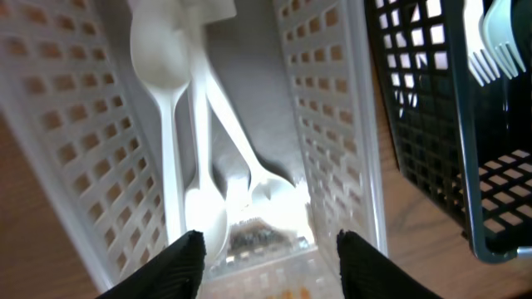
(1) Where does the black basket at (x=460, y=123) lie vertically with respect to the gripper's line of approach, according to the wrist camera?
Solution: It's 3.0 cm up.
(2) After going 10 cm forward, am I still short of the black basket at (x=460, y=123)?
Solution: no
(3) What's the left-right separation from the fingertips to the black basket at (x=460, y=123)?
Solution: About 8.7 cm right.
